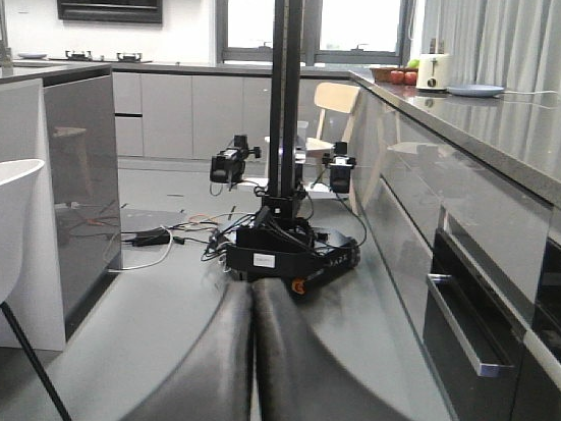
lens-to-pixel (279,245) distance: 2.08 m
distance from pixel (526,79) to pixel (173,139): 2.71 m
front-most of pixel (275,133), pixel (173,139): pixel (275,133)
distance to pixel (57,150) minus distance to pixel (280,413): 1.52 m
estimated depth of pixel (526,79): 2.35 m
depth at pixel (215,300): 2.07 m
